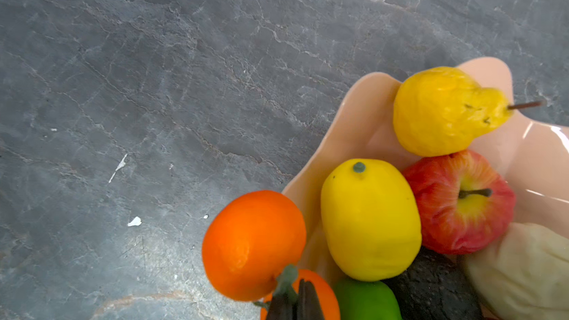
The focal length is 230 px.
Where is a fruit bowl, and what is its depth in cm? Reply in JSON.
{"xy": [554, 162], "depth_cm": 17.6}
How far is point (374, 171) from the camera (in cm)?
12.7
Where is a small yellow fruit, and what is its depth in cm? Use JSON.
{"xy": [369, 213], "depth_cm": 12.1}
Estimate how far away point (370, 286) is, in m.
0.139
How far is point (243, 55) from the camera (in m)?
0.214
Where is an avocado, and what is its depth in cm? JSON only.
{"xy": [433, 290], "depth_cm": 15.0}
